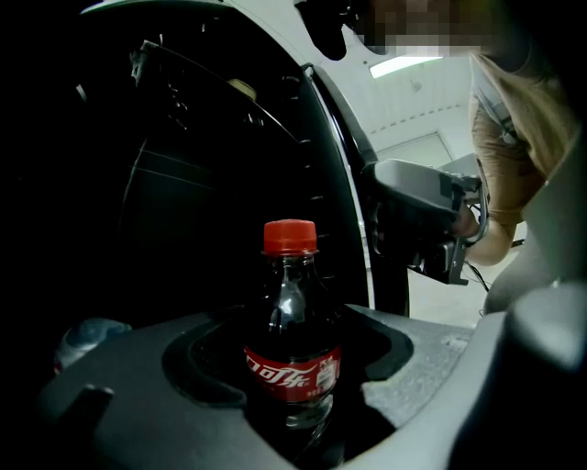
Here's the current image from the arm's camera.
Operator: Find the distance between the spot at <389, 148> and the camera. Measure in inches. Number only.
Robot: 88.4
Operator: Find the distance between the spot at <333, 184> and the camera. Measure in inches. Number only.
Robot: 8.7
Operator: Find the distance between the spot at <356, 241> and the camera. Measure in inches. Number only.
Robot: 7.9
